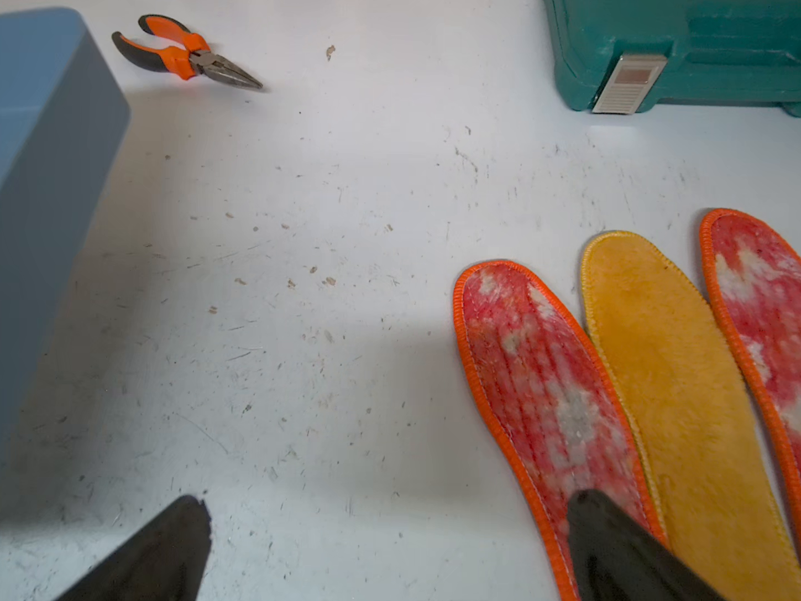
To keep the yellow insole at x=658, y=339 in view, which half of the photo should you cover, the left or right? Left
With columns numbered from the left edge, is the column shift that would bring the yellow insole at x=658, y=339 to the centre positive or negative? Negative
